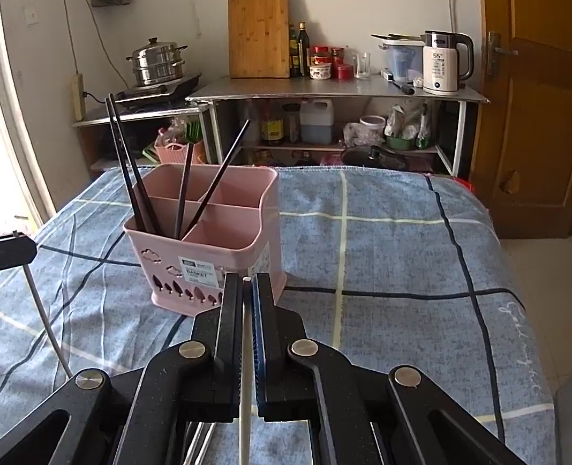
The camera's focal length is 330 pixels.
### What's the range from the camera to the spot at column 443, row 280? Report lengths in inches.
14 in

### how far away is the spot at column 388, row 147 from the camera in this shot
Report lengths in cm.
148 cm

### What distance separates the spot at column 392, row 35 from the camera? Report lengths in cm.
118 cm

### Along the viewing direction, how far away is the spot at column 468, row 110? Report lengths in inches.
46 in

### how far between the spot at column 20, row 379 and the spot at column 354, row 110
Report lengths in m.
1.64 m

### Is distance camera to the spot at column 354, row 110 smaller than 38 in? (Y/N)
N

